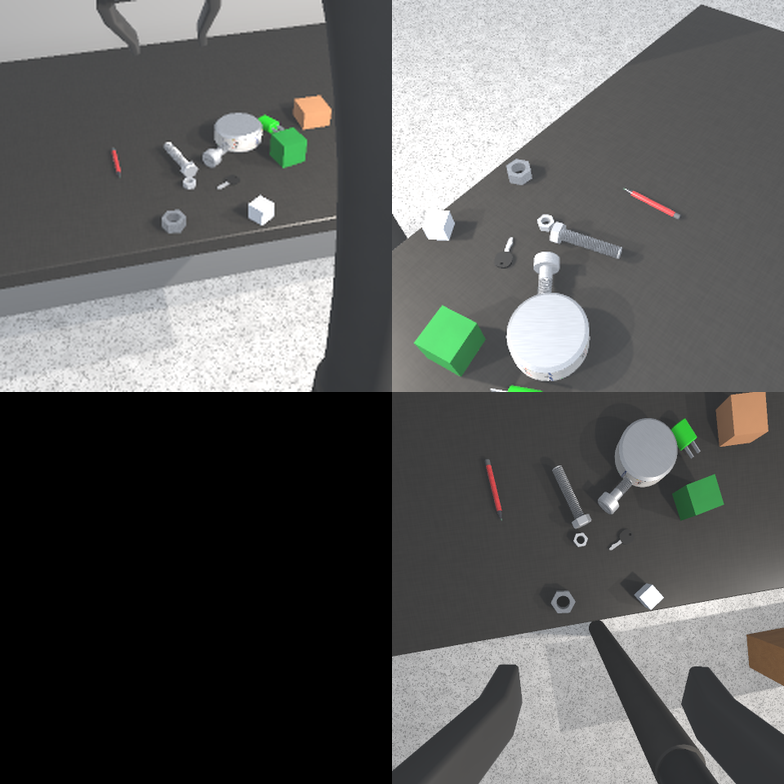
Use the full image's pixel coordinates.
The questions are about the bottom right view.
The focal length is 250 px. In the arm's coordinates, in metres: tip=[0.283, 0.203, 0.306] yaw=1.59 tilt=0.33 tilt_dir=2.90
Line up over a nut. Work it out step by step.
Nut: pixel (565, 608)
Going straight down, the gripper lands at: (571, 598)
Offset right in the image ≈ -0.009 m
Offset up in the image ≈ -0.015 m
Image right, in the arm's axes = (cos(yaw), sin(yaw)) = (cos(1.59), sin(1.59)) = (-0.019, 1.000)
Image up, in the arm's axes = (-sin(yaw), cos(yaw)) = (-1.000, -0.019)
Move = offset right × image right + offset up × image up = -0.009 × (-0.019, 1.000) + (-0.015) × (-1.000, -0.019) = (0.015, -0.009) m
Target = tip + move = (0.283, 0.203) + (0.015, -0.009) = (0.298, 0.194) m
Length of the move = √(0.015² + (-0.009)²) = 0.017 m
Lined up to begin with (within 0.02 m)? 0.017 < 0.02, so yes
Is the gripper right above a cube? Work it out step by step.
Cube: pixel (648, 596)
Going straight down, the gripper lands at: (571, 598)
Offset right in the image ≈ 0.115 m
Offset up in the image ≈ 0.005 m
Image right, in the arm's axes = (cos(yaw), sin(yaw)) = (cos(1.59), sin(1.59)) = (-0.019, 1.000)
Image up, in the arm's axes = (-sin(yaw), cos(yaw)) = (-1.000, -0.019)
Move = offset right × image right + offset up × image up = 0.115 × (-0.019, 1.000) + 0.005 × (-1.000, -0.019) = (-0.007, 0.115) m
Target = tip + move = (0.283, 0.203) + (-0.007, 0.115) = (0.276, 0.318) m
Length of the move = √((-0.007)² + 0.115²) = 0.115 m
Lined up (within 0.02 m)? 0.115 ≥ 0.02, so no
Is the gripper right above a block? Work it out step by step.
Block: pixel (698, 497)
Going straight down, the gripper lands at: (571, 598)
Offset right in the image ≈ 0.175 m
Offset up in the image ≈ 0.147 m
Image right, in the arm's axes = (cos(yaw), sin(yaw)) = (cos(1.59), sin(1.59)) = (-0.019, 1.000)
Image up, in the arm's axes = (-sin(yaw), cos(yaw)) = (-1.000, -0.019)
Move = offset right × image right + offset up × image up = 0.175 × (-0.019, 1.000) + 0.147 × (-1.000, -0.019) = (-0.150, 0.172) m
Target = tip + move = (0.283, 0.203) + (-0.150, 0.172) = (0.133, 0.375) m
Length of the move = √((-0.150)² + 0.172²) = 0.228 m
Lined up (within 0.02 m)? 0.228 ≥ 0.02, so no
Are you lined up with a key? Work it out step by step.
Key: pixel (624, 538)
Going straight down, the gripper lands at: (571, 598)
Offset right in the image ≈ 0.082 m
Offset up in the image ≈ 0.092 m
Image right, in the arm's axes = (cos(yaw), sin(yaw)) = (cos(1.59), sin(1.59)) = (-0.019, 1.000)
Image up, in the arm's axes = (-sin(yaw), cos(yaw)) = (-1.000, -0.019)
Move = offset right × image right + offset up × image up = 0.082 × (-0.019, 1.000) + 0.092 × (-1.000, -0.019) = (-0.094, 0.080) m
Target = tip + move = (0.283, 0.203) + (-0.094, 0.080) = (0.189, 0.283) m
Length of the move = √((-0.094)² + 0.080²) = 0.123 m
Lined up (within 0.02 m)? 0.123 ≥ 0.02, so no
